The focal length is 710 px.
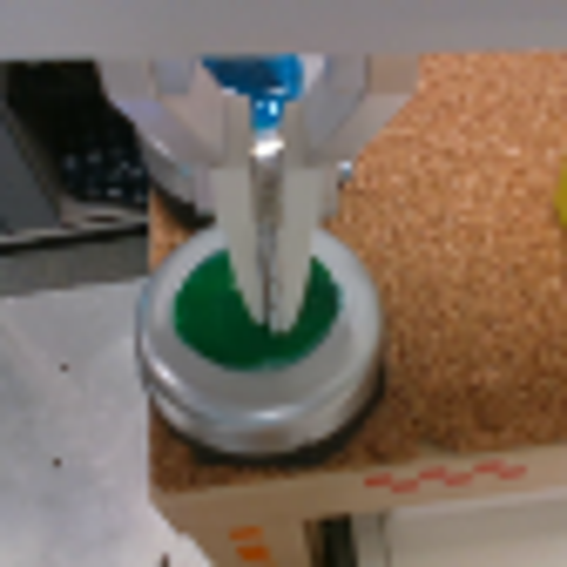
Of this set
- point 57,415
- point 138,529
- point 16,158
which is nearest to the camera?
point 138,529

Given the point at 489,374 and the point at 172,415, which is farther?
the point at 489,374

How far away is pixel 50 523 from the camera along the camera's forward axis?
0.64 m

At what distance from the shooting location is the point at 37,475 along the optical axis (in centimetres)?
66.9

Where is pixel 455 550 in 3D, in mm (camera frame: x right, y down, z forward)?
(66, 106, 287)

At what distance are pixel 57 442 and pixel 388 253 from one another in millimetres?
542

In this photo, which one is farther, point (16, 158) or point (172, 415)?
point (16, 158)

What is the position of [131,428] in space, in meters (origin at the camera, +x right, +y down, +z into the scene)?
(-0.152, 0.138, 0.684)

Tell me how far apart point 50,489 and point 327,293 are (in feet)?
1.84

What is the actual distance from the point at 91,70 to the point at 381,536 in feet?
5.74

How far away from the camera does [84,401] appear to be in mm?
706

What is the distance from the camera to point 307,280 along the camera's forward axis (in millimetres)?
184

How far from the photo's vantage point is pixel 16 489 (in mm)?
663

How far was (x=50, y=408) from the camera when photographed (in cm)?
70.6

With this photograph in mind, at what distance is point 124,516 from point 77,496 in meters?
0.05

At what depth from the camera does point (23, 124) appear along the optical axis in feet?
5.78

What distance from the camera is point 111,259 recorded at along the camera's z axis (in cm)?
177.5

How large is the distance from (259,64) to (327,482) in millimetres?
130

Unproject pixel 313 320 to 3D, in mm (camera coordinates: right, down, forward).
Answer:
(6, 9, 179)

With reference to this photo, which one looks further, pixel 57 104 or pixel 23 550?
pixel 57 104

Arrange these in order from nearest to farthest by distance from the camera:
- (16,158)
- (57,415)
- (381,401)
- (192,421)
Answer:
(192,421) → (381,401) → (57,415) → (16,158)

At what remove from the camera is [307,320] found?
0.18 m

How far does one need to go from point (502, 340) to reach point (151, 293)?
104mm
